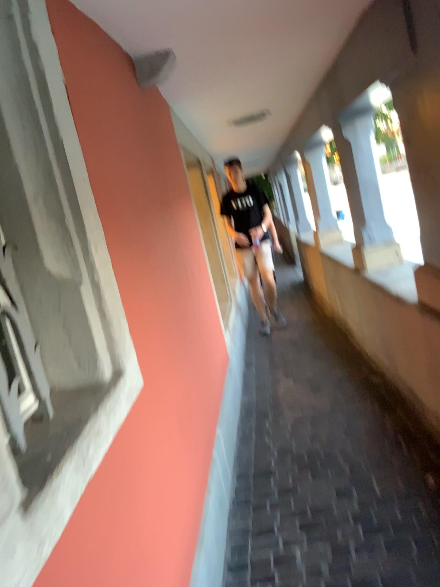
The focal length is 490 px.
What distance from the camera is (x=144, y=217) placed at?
188cm

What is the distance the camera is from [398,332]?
9.20 feet

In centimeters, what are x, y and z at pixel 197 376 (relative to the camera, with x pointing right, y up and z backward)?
(-10, -42, -233)

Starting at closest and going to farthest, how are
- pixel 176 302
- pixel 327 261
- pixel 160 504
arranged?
pixel 160 504 < pixel 176 302 < pixel 327 261

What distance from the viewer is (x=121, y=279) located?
1.51m

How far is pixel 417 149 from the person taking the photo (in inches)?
85.4

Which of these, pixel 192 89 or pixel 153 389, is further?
pixel 192 89

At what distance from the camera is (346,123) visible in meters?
3.56

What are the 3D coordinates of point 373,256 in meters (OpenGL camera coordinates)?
(1.12, 0.22, -3.55)

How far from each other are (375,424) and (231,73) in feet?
7.10

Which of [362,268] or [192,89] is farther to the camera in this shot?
[362,268]

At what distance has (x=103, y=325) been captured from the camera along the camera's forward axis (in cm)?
131

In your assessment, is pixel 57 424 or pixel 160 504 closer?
pixel 57 424

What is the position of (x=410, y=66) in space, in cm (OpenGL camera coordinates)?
(76, 88, -196)

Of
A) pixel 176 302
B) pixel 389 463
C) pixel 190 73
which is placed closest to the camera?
pixel 176 302

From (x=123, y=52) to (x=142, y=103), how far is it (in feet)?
0.90

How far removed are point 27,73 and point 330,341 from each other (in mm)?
3727

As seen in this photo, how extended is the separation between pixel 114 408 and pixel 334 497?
1.41 meters

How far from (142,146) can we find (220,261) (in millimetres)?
2667

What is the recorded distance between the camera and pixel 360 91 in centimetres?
273

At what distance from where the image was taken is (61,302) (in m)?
1.28

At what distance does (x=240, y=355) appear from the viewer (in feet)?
13.6

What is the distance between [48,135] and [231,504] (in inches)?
72.3
